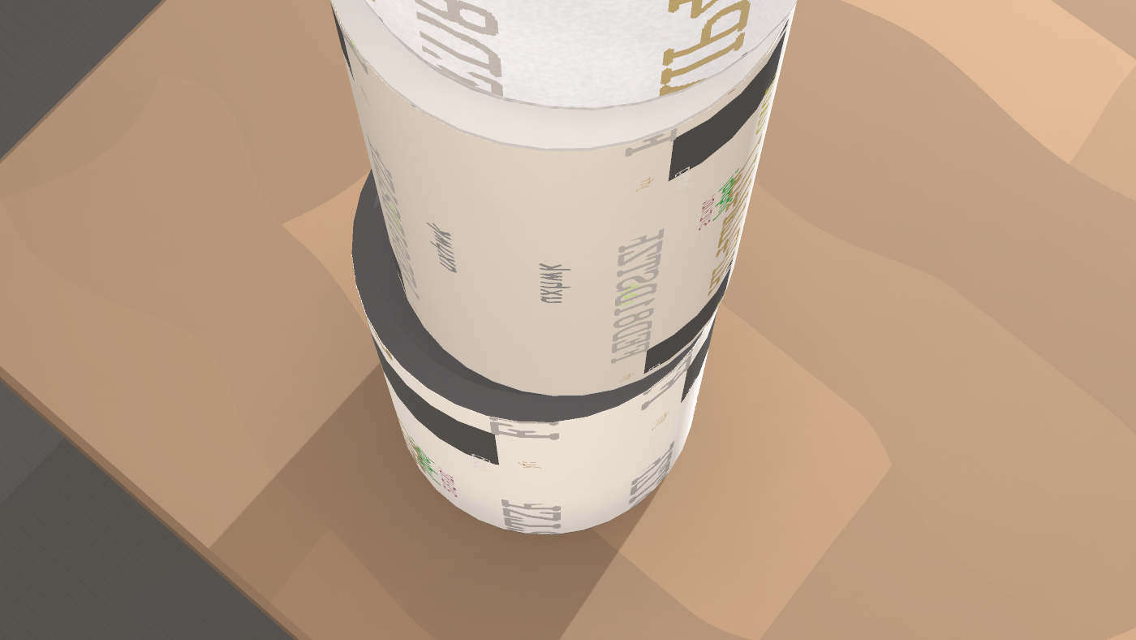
**If I drew a straight line from pixel (x=1050, y=278) to pixel (x=15, y=67), how long would it be (inches)? Roughly is fine. Return JSON.**
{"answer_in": 46}

**Figure out whether pixel (x=505, y=520) or pixel (x=15, y=67) is nearer the camera. Return JSON.**
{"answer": "pixel (x=505, y=520)"}

**Which is nearer to us in this shot, pixel (x=384, y=176) or pixel (x=1050, y=278)? Return JSON.**
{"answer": "pixel (x=384, y=176)"}

**Give the 3D distance separating pixel (x=410, y=366) and pixel (x=384, y=176). Measure in inches. Roughly is fine. Return JSON.**
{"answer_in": 3}

**What's the depth of pixel (x=410, y=366) in this frame (inches)? Roughly is fine. Return JSON.**
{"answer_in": 14}

